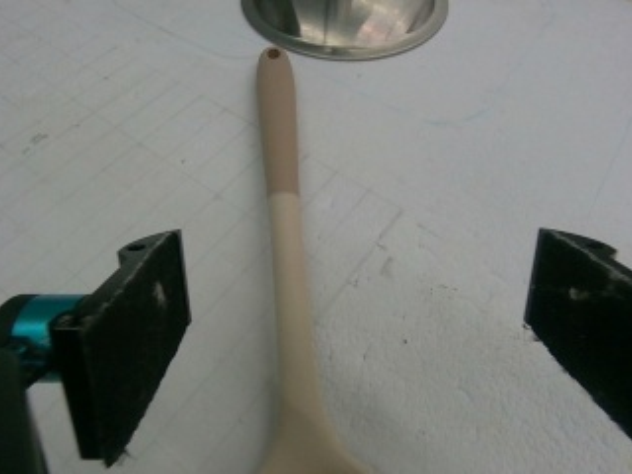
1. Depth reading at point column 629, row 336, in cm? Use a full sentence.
Point column 629, row 336 sits 7.1cm from the camera.
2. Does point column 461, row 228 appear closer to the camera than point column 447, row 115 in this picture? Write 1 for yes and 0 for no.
1
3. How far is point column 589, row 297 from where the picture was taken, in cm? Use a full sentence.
The camera sees point column 589, row 297 at a depth of 7.9cm.
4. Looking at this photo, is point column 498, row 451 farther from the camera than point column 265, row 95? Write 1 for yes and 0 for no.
0
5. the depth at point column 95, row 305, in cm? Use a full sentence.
The camera's distance to point column 95, row 305 comes out to 6.5cm.
